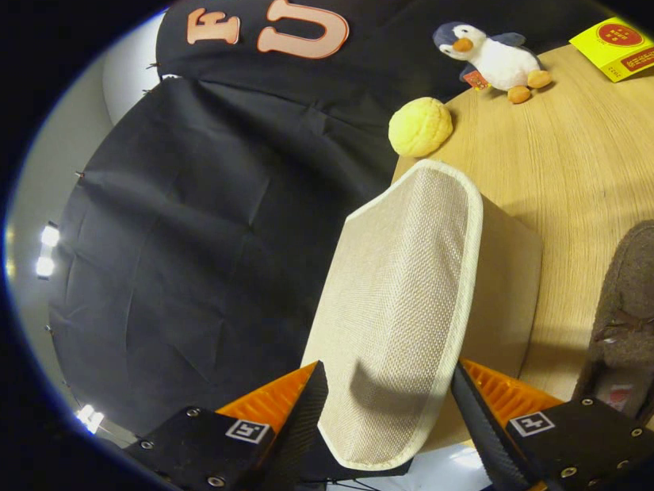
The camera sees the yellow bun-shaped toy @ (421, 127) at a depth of 0.492m.
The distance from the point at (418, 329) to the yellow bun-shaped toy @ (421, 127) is 0.532m.
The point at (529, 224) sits 0.268m from the camera.
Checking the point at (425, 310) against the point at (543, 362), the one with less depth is the point at (425, 310).
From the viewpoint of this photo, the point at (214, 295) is 0.831m away.
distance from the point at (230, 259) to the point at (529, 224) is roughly 0.866m
